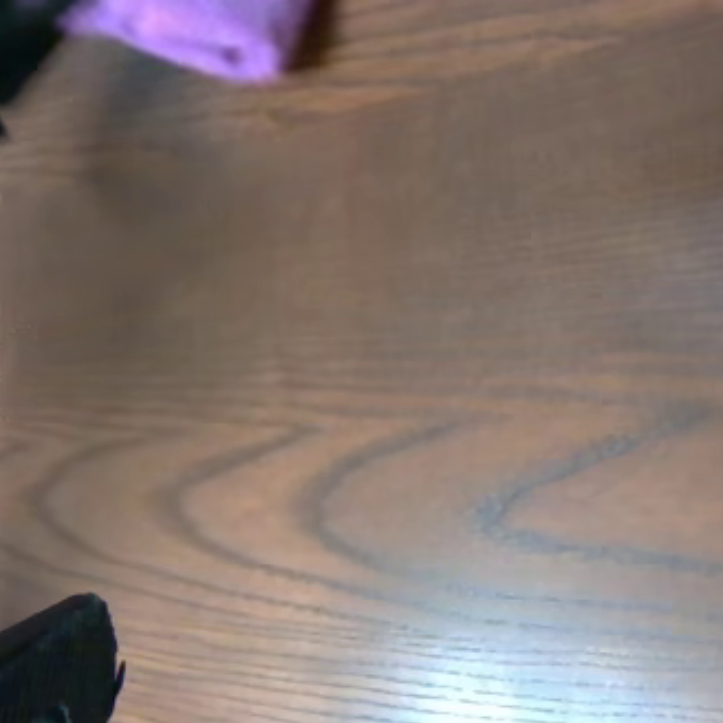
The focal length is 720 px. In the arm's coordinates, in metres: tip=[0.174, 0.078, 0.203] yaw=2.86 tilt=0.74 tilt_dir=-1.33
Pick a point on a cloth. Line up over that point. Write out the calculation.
Cloth: at (223, 36)
Spot straight below the gripper: (675, 578)
Error right in the image ≈ -0.220 m
Error up in the image ≈ 0.285 m
Image right, in the arm's axes = (cos(yaw), sin(yaw)) = (cos(2.86), sin(2.86)) = (-0.961, 0.278)
Image up, in the arm's axes = (-sin(yaw), cos(yaw)) = (-0.278, -0.961)
Move = error right × image right + error up × image up = -0.220 × (-0.961, 0.278) + 0.285 × (-0.278, -0.961) = (0.132, -0.335) m
Goal = tip + move = (0.174, 0.078) + (0.132, -0.335) = (0.306, -0.257) m
Distance to move = √(0.132² + (-0.335)²) = 0.360 m
Lined up already (within 0.02 m)? 0.360 ≥ 0.02, so no
